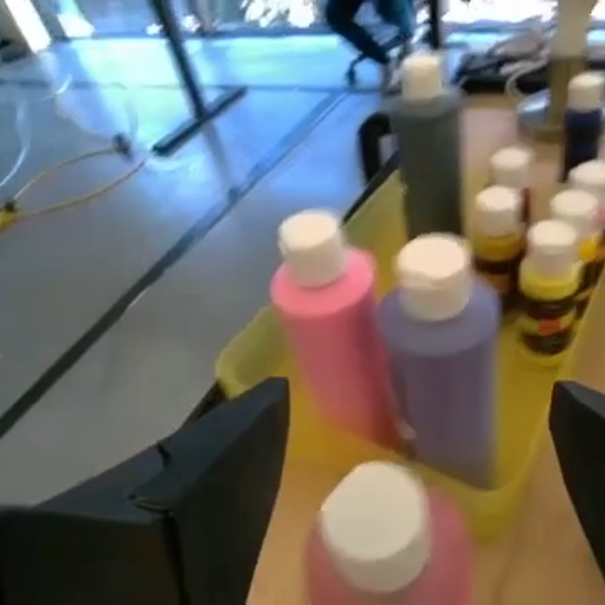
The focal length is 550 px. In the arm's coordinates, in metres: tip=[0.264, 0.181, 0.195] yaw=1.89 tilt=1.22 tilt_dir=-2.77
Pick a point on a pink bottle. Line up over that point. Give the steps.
Pink bottle: pixel (323, 278)
Where the gripper would land: (434, 524)
Error right in the image: about -0.038 m
Error up in the image: about 0.118 m
Image right, in the arm's axes = (cos(yaw), sin(yaw)) = (cos(1.89), sin(1.89)) = (-0.314, 0.949)
Image up, in the arm's axes = (-sin(yaw), cos(yaw)) = (-0.949, -0.314)
Move = error right * image right + error up * image up = -0.038 * (-0.314, 0.949) + 0.118 * (-0.949, -0.314) = (-0.100, -0.073) m
New position = tip + move = (0.264, 0.181) + (-0.100, -0.073) = (0.164, 0.108) m
Distance to move = sqrt((-0.100)^2 + (-0.073)^2) = 0.124 m
Lined up already (within 0.02 m)? 0.124 >= 0.02, so no
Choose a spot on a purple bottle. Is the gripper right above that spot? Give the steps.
Purple bottle: pixel (439, 313)
Where the gripper would land: (434, 524)
Error right in the image: about 0.010 m
Error up in the image: about 0.087 m
Image right, in the arm's axes = (cos(yaw), sin(yaw)) = (cos(1.89), sin(1.89)) = (-0.314, 0.949)
Image up, in the arm's axes = (-sin(yaw), cos(yaw)) = (-0.949, -0.314)
Move = error right * image right + error up * image up = 0.010 * (-0.314, 0.949) + 0.087 * (-0.949, -0.314) = (-0.086, -0.018) m
New position = tip + move = (0.264, 0.181) + (-0.086, -0.018) = (0.178, 0.163) m
Distance to move = sqrt((-0.086)^2 + (-0.018)^2) = 0.088 m
Lined up (within 0.02 m)? 0.088 >= 0.02, so no
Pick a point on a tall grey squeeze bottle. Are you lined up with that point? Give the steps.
Tall grey squeeze bottle: pixel (424, 110)
Where the gripper would land: (434, 524)
Error right in the image: about 0.020 m
Error up in the image: about 0.288 m
Image right, in the arm's axes = (cos(yaw), sin(yaw)) = (cos(1.89), sin(1.89)) = (-0.314, 0.949)
Image up, in the arm's axes = (-sin(yaw), cos(yaw)) = (-0.949, -0.314)
Move = error right * image right + error up * image up = 0.020 * (-0.314, 0.949) + 0.288 * (-0.949, -0.314) = (-0.280, -0.071) m
New position = tip + move = (0.264, 0.181) + (-0.280, -0.071) = (-0.016, 0.110) m
Distance to move = sqrt((-0.280)^2 + (-0.071)^2) = 0.289 m
Lined up (within 0.02 m)? 0.289 >= 0.02, so no
